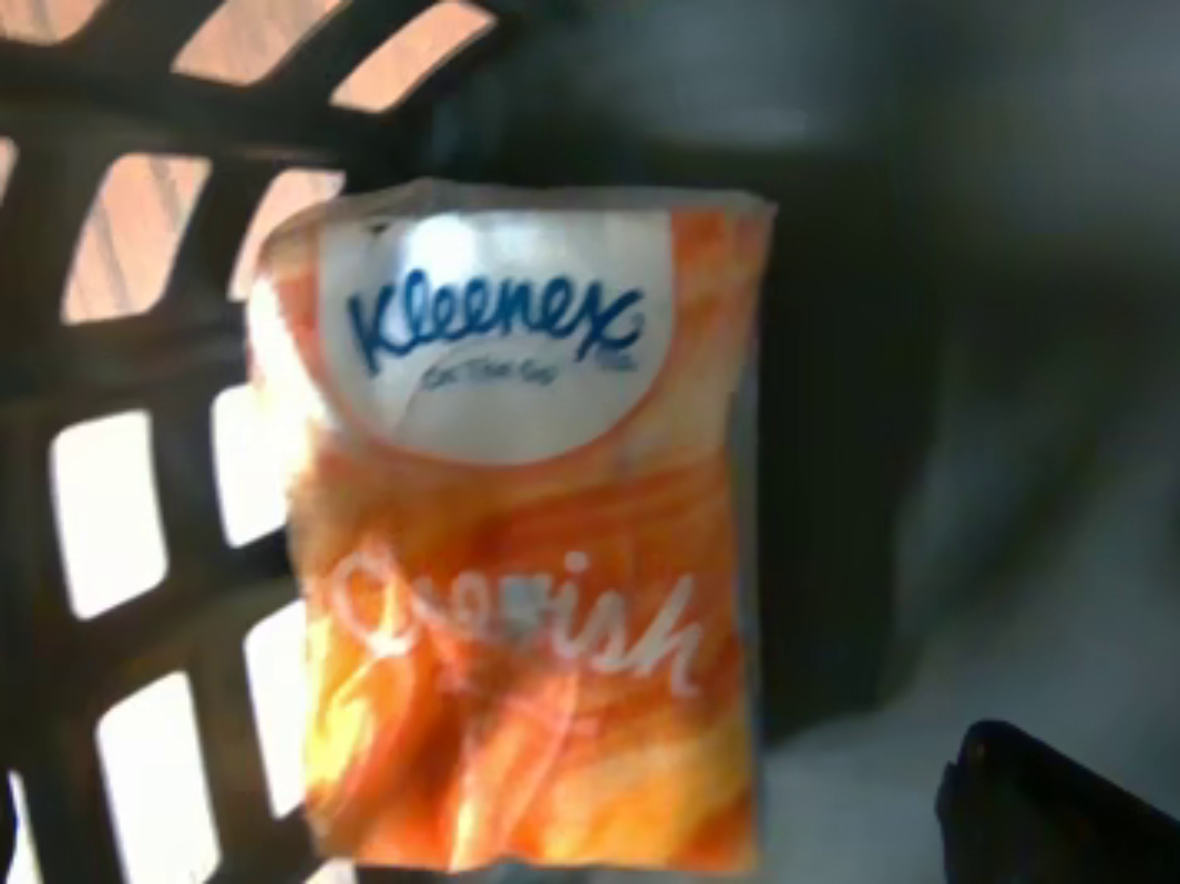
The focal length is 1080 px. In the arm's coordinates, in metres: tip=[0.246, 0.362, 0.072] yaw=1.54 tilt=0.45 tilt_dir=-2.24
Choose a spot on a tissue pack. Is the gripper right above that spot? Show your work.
Tissue pack: at (526, 526)
Where the gripper would land: (523, 697)
Error right in the picture ~ -0.001 m
Error up in the picture ~ 0.019 m
Picture right, in the arm's axes = (cos(yaw), sin(yaw)) = (cos(1.54), sin(1.54)) = (0.031, 1.000)
Picture up, in the arm's axes = (-sin(yaw), cos(yaw)) = (-1.000, 0.031)
Move = error right * picture right + error up * picture up = -0.001 * (0.031, 1.000) + 0.019 * (-1.000, 0.031) = (-0.019, 0.000) m
New position = tip + move = (0.246, 0.362) + (-0.019, 0.000) = (0.227, 0.362) m
Distance to move = sqrt((-0.019)**2 + 0.000**2) = 0.019 m
Lined up (within 0.02 m)? 0.019 < 0.02, so yes
